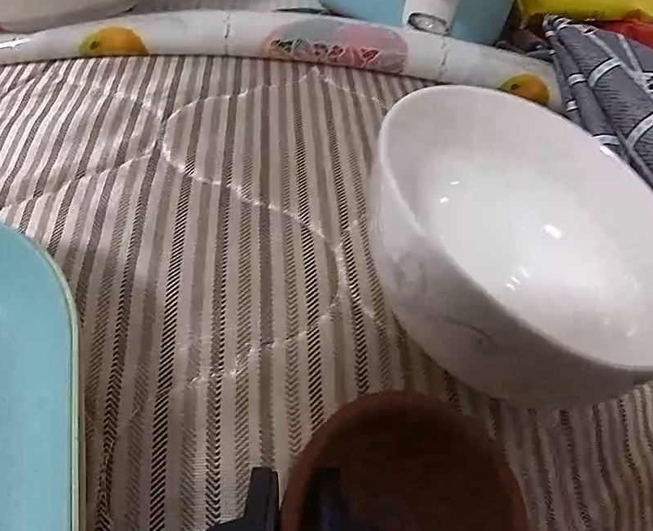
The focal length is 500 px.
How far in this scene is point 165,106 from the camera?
0.760ft

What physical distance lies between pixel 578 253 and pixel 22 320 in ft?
0.648

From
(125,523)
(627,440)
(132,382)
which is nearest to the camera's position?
(125,523)

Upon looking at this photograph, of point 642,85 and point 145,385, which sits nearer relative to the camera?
point 145,385

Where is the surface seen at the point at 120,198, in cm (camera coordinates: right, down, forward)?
(-8.1, -2.9, 18.8)

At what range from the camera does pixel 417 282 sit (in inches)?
4.99

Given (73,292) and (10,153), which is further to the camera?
(10,153)

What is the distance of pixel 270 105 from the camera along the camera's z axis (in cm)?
24.5

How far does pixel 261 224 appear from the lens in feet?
0.632

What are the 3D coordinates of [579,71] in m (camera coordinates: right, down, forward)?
(0.155, -0.126, 0.265)

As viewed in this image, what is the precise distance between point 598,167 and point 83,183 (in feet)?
0.689

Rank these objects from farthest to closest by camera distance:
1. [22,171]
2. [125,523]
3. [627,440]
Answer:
[22,171]
[627,440]
[125,523]

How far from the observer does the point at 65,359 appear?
110mm

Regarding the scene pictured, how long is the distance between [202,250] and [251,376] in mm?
53

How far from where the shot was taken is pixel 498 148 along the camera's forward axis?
0.188 metres

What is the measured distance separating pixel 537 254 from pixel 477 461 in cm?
9.9

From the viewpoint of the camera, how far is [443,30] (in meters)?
0.290

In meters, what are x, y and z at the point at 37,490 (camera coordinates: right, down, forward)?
(-0.075, 0.056, 0.104)

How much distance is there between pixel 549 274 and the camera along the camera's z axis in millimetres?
186

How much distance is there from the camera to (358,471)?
0.411 ft

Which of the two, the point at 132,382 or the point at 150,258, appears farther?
the point at 150,258

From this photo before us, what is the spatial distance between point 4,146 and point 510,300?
0.766 ft

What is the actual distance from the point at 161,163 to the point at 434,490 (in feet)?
0.547
